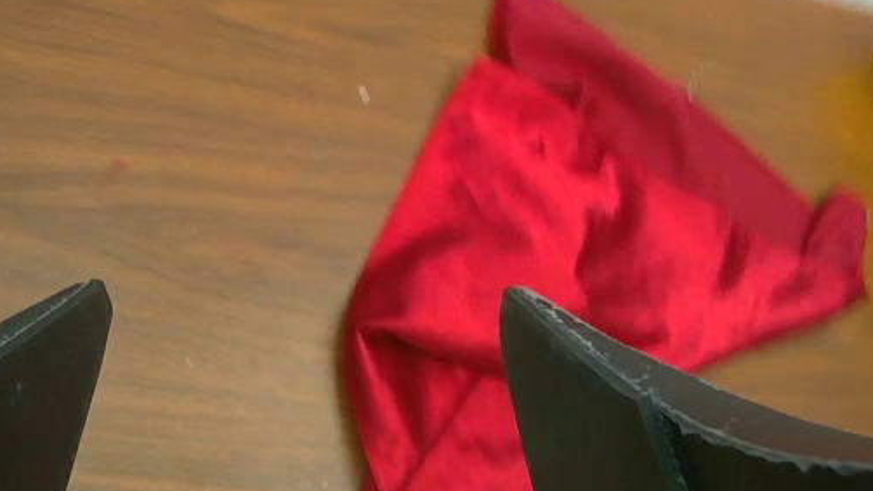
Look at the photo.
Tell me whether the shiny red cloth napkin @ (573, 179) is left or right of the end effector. Right
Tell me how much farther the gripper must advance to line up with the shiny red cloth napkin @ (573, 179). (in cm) Approx. 24.3 cm
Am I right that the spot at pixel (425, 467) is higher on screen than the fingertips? No
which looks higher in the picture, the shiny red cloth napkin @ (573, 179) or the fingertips The shiny red cloth napkin @ (573, 179)
